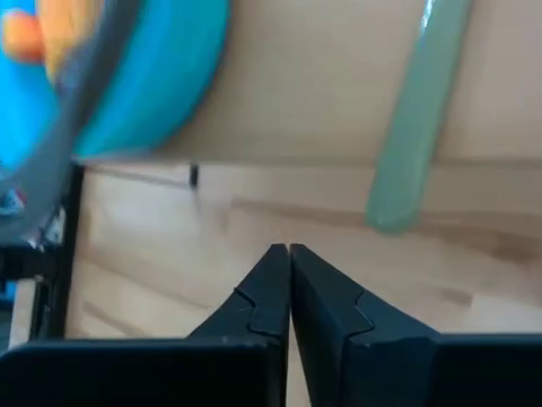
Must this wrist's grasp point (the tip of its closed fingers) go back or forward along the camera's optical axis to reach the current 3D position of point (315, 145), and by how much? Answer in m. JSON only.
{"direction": "forward", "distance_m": 0.052}

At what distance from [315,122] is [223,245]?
24.4 cm

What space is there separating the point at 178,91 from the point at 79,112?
0.062 metres

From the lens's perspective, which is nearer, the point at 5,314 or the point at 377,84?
the point at 377,84

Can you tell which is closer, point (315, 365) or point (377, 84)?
point (315, 365)

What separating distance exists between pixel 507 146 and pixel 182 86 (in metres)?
0.140

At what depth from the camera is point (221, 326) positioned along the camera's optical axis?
0.062 metres

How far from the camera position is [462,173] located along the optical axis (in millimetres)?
260

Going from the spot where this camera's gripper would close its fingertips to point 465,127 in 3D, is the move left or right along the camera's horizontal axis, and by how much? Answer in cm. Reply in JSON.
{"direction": "right", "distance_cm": 6.1}

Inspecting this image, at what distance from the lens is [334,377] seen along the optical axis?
0.064 metres

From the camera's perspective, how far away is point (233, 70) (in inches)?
7.47

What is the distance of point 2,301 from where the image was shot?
57.94 inches

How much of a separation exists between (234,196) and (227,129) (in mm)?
191

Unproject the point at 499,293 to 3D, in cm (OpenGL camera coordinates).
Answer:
(14.9, -5.8, -24.4)

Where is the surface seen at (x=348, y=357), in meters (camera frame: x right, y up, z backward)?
(0.012, -0.023, -0.056)

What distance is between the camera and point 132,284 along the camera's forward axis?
1.523 ft

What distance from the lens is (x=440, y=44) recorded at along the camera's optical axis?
0.435 feet

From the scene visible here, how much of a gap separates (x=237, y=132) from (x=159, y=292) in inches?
12.07

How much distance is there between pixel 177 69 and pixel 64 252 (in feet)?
1.560

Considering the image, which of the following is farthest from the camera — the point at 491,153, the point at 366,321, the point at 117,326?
the point at 117,326

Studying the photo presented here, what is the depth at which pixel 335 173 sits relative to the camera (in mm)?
315

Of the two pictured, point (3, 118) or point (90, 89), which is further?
point (3, 118)

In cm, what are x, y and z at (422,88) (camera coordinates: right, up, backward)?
(5.5, 4.1, -13.4)

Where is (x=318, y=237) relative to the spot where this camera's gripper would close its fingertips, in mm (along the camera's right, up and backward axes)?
(34, -12, -211)

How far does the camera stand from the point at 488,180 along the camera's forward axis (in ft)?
0.823

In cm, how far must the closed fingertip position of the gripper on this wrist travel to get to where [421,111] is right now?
7.3

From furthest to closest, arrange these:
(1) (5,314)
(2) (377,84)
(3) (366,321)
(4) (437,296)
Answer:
1. (1) (5,314)
2. (4) (437,296)
3. (2) (377,84)
4. (3) (366,321)
